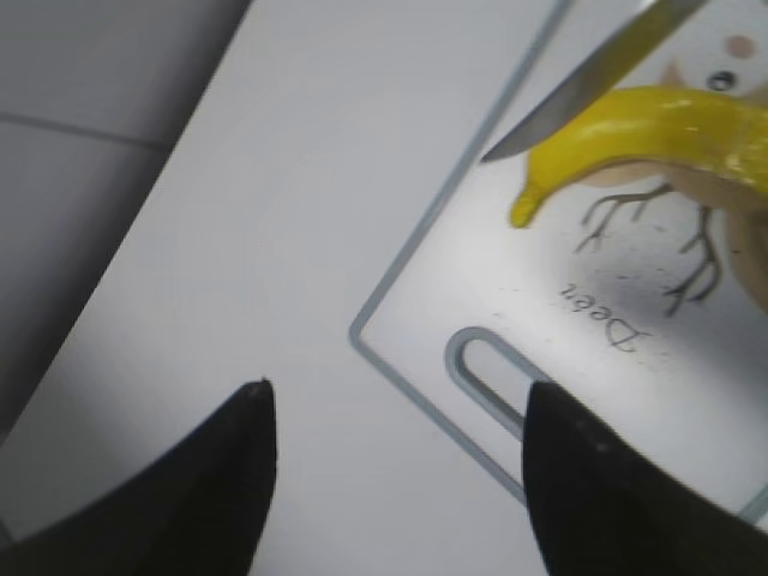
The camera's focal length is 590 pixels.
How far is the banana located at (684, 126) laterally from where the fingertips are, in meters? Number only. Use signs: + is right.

0.130

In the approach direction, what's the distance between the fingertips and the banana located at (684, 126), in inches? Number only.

6.7

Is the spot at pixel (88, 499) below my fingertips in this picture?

yes

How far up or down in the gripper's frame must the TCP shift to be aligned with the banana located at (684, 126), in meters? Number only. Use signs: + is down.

-0.040

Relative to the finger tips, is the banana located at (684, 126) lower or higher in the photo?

higher

